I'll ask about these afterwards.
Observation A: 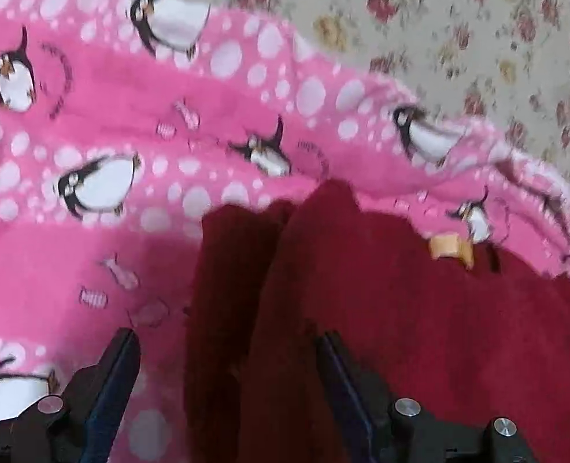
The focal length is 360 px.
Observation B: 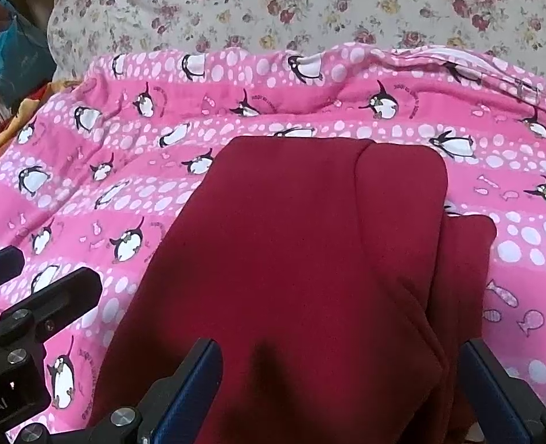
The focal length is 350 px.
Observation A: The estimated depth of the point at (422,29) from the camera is 0.229m.
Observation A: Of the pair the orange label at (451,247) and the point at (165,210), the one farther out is the orange label at (451,247).
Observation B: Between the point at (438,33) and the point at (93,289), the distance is 0.437m.
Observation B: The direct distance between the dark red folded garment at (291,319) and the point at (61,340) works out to 0.229m.
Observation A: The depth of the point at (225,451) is 0.108m.
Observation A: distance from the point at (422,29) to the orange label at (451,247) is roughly 0.168m
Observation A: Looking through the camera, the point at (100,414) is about 0.068m away.
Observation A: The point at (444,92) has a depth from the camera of 0.252m.
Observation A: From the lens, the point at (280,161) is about 0.242m away.
